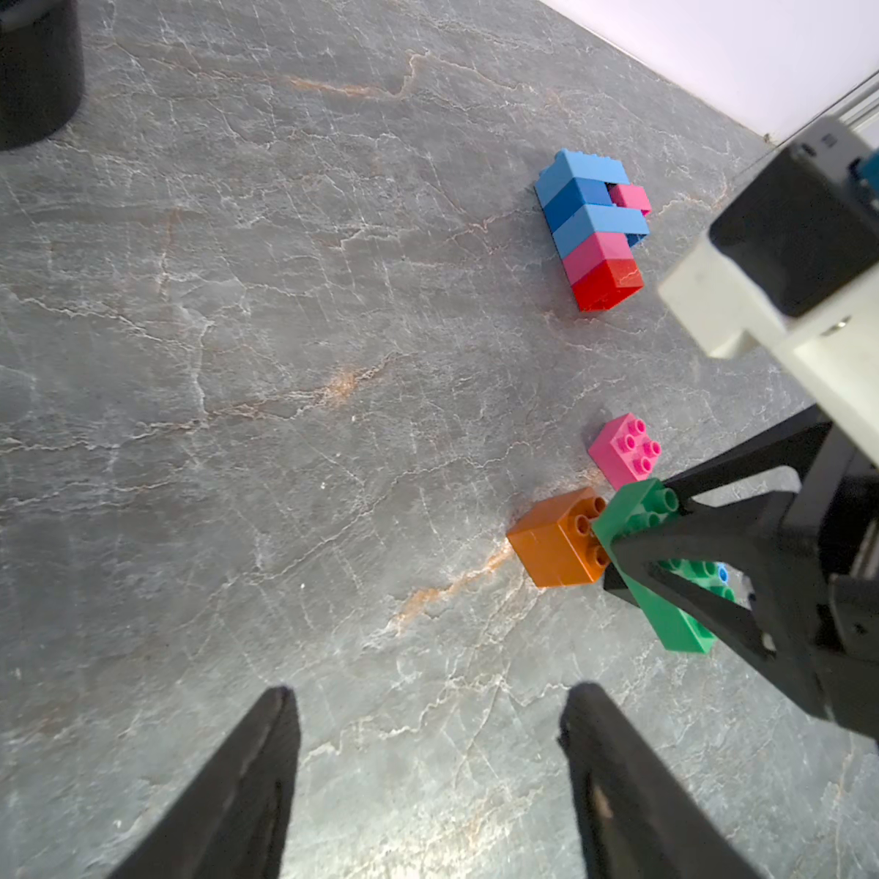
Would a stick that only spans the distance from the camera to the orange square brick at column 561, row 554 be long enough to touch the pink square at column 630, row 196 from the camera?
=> no
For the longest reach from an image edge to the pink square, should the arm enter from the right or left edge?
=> left
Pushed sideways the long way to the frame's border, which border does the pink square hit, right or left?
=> left
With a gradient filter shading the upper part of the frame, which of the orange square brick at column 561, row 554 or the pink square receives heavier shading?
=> the pink square
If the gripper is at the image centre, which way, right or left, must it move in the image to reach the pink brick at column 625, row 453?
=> right
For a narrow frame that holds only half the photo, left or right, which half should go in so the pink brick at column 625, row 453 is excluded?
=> left
